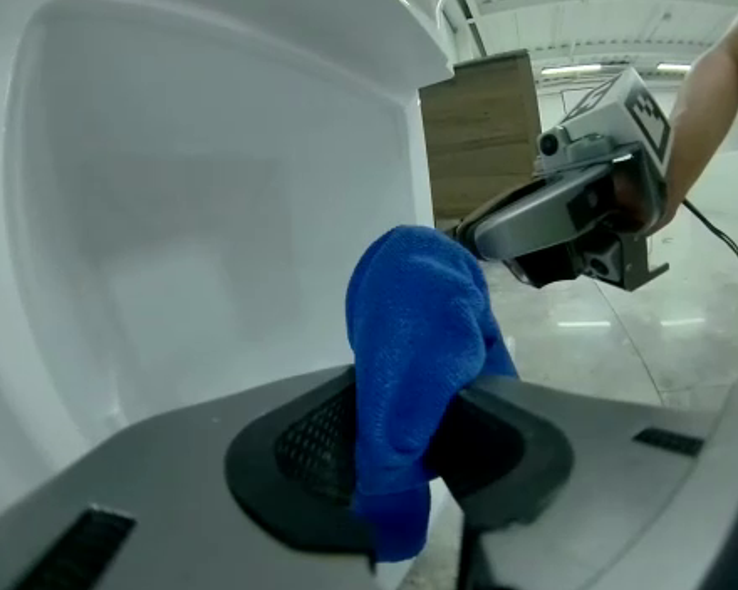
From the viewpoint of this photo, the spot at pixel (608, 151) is 11 cm away.
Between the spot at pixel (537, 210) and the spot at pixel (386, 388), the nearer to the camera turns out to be the spot at pixel (386, 388).
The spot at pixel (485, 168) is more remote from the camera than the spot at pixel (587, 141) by 61 cm.
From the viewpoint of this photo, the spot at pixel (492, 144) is 68 cm away.
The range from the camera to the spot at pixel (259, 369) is 28 cm.
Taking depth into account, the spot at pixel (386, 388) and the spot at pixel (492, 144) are 89 cm apart.
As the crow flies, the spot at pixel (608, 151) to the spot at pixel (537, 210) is 8 cm.
